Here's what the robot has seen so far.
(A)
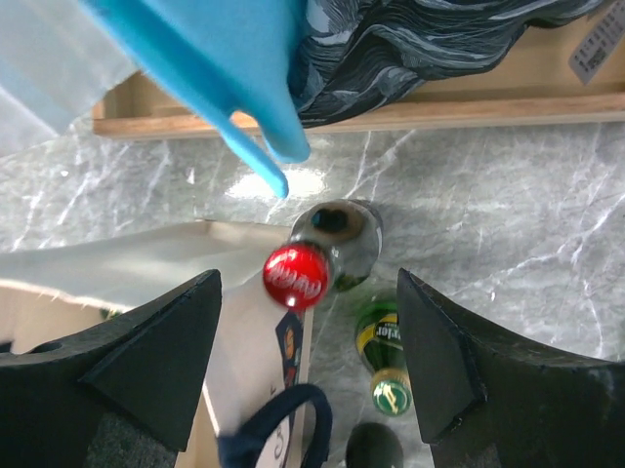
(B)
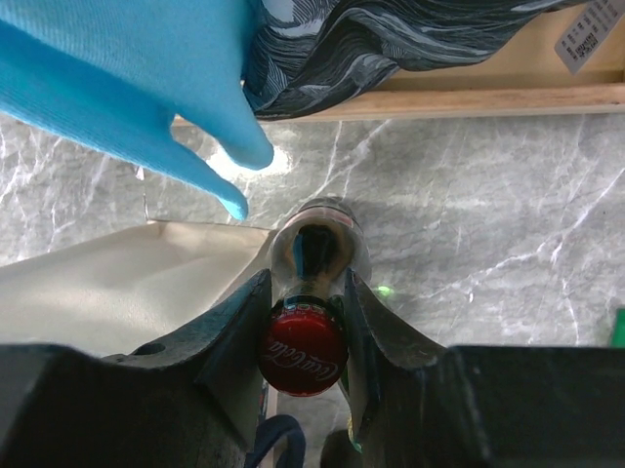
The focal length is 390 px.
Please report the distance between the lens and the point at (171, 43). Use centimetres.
8.3

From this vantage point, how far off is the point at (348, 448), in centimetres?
2.9

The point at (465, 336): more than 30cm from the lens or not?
Yes

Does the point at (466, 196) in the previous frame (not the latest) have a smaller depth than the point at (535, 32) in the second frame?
No

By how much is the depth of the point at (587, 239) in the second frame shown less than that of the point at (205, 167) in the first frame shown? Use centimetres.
8.2

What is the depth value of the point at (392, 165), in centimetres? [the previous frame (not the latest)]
41.5

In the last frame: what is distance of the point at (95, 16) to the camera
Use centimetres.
6.2

